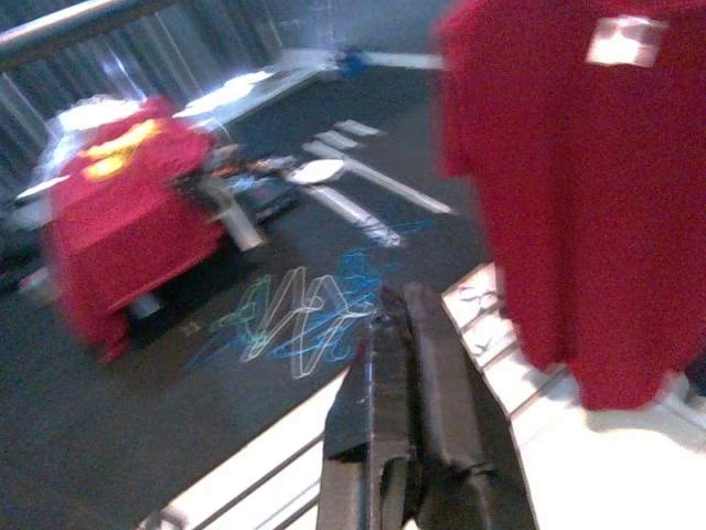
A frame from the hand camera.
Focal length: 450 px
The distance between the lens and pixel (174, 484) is 1062 millimetres.
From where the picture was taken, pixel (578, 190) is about 554 millimetres away.
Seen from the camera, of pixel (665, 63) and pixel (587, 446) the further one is pixel (587, 446).
